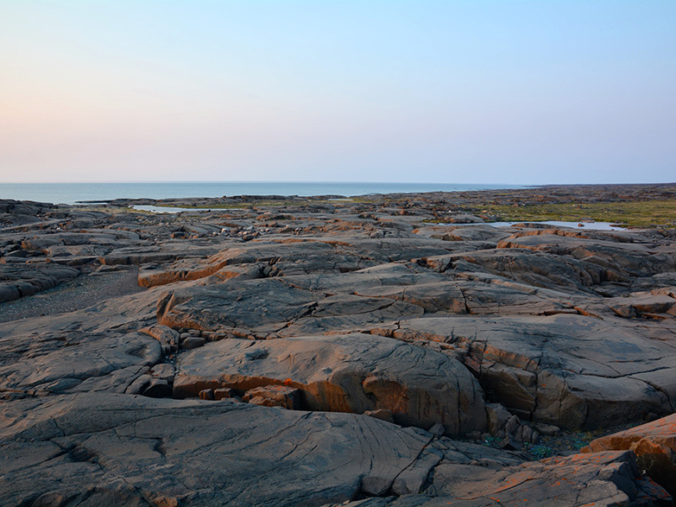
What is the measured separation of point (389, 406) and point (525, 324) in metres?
4.55

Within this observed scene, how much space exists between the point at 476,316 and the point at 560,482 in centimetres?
637

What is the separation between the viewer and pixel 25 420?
6.32 m

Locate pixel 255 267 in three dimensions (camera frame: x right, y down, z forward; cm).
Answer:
(-314, 53, 1487)

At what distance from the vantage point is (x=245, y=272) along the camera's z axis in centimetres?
1432

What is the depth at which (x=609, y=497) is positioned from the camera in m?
4.21

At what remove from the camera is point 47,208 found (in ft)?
153

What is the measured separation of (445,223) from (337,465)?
32037 millimetres

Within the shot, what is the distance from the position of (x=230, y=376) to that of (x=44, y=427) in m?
3.14

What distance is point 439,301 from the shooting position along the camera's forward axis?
1167cm

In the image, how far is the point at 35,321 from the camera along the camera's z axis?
11513mm

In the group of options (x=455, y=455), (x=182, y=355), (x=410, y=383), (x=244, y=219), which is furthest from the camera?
(x=244, y=219)

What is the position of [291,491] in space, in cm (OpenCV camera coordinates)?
(-61, 311, 507)

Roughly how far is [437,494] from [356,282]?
8.35m

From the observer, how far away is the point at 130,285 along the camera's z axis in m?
17.0

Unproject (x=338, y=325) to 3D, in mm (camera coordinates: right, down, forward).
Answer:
(-3, 1946, 10554)

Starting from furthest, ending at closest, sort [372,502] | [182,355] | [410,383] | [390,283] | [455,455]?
[390,283] > [182,355] > [410,383] > [455,455] > [372,502]

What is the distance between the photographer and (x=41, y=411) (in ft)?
21.6

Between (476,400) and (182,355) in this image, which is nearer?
(476,400)

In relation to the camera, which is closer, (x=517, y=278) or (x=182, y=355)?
(x=182, y=355)

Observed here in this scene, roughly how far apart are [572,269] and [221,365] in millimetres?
13933

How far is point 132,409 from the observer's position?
6.59m

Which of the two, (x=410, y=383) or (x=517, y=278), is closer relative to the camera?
(x=410, y=383)
